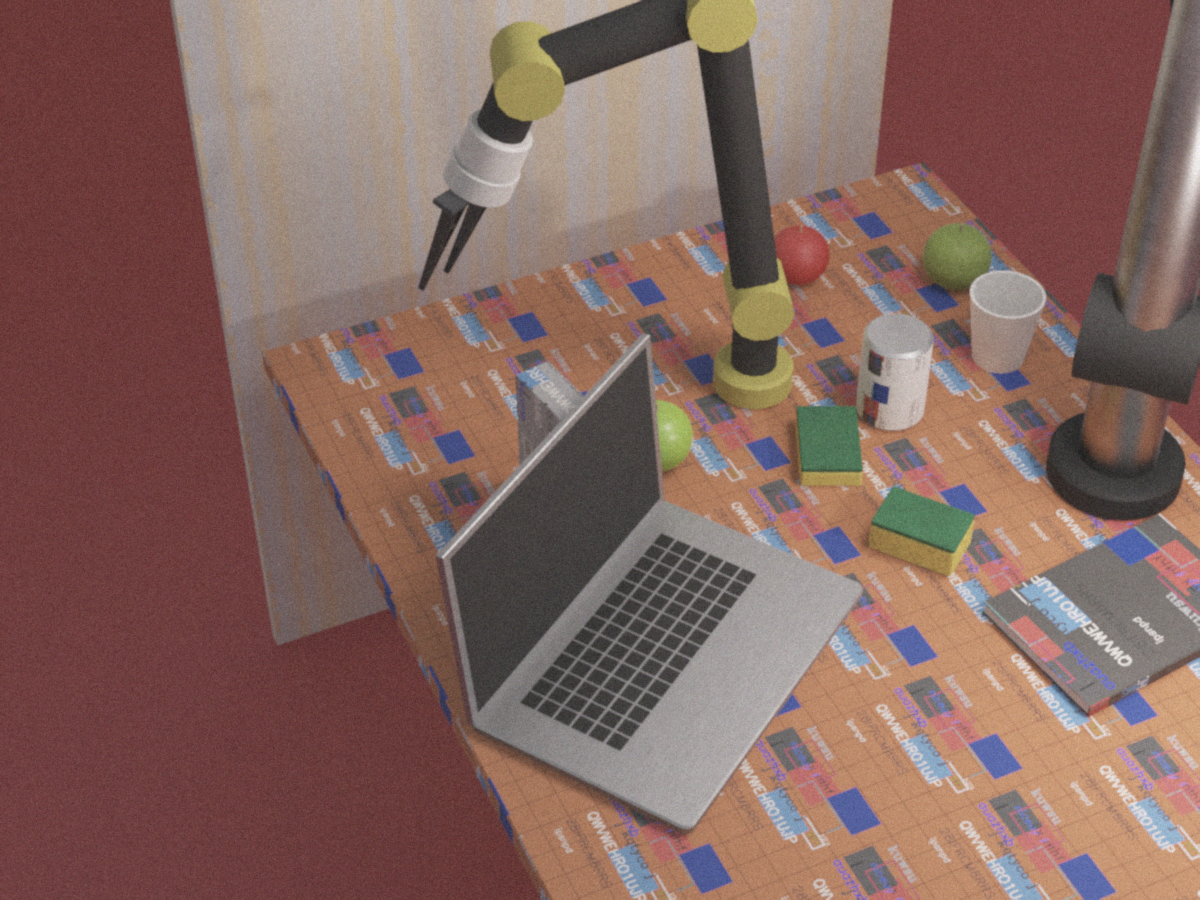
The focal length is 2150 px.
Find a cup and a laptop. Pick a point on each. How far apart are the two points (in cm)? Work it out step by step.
Cup: pixel (1004, 319), depth ≈ 232.7 cm
Laptop: pixel (627, 614), depth ≈ 211.6 cm
Offset across the image ≈ 51.1 cm
Depth offset = 232.7 - 211.6 = 21.1 cm
Straight-line distance = sqrt(offset across the image^2 + depth offset^2) = sqrt(51.1^2 + 21.1^2) = 55.3 cm
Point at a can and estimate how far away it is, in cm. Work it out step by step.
Pixel: (894, 371)
Edge pixels: (888, 430), (901, 314)
Apparent span = sqrt((901 - 888)^2 + (430 - 314)^2) = 117 px
True span ≈ 12.7 cm
Distance from the camera = focal length * true span / apparent span = 2150 * 12.7 / 117 = 233.4 cm
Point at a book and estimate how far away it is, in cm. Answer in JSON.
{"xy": [1109, 615], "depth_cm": 211.0}
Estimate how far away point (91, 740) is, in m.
2.81
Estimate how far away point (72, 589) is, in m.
3.01
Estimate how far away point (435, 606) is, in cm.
214.2
